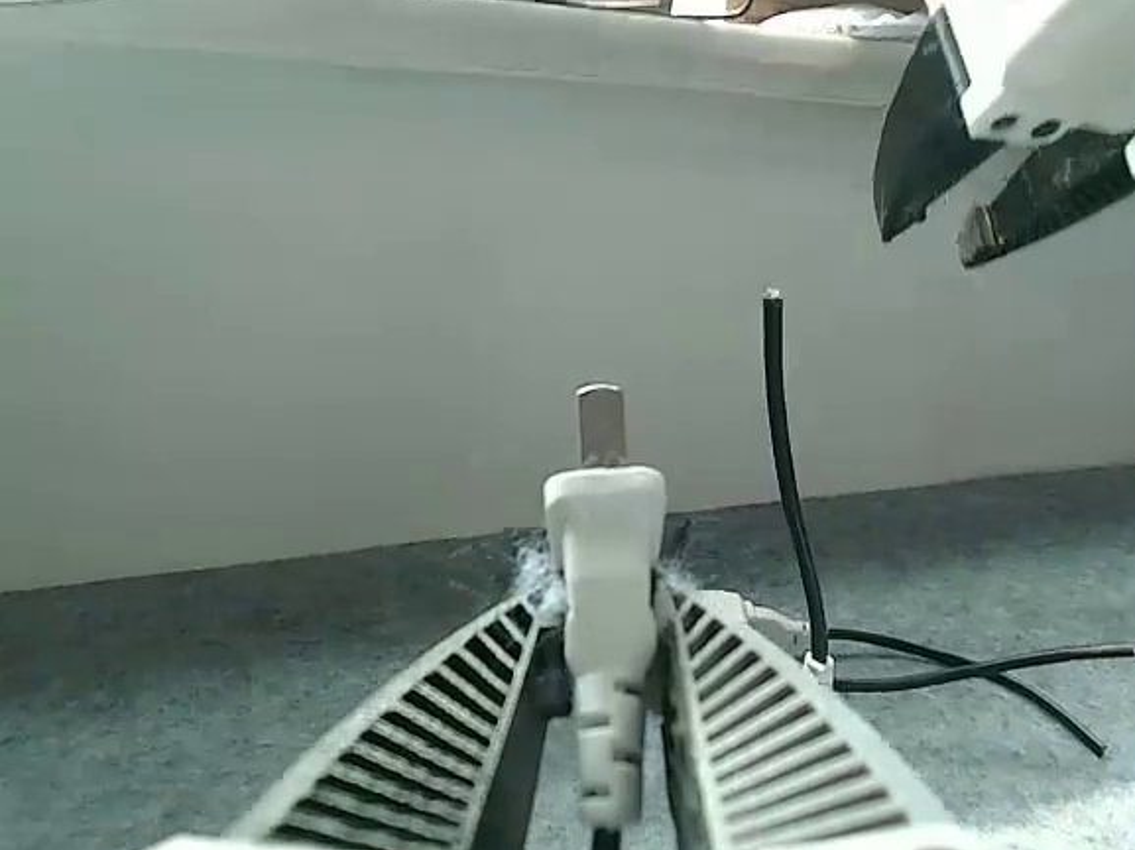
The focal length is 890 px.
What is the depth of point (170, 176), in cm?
37.3
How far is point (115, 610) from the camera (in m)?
0.40
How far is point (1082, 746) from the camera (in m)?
0.34
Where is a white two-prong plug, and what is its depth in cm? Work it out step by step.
Location: (604, 553)
Edge pixels: (604, 386), (604, 827)
Span in pixels = 827 - 386 = 441 px
True span ≈ 6.1 cm
Depth = focal length * true span / span in pixels = 890 * 6.1 / 441 = 12.3 cm
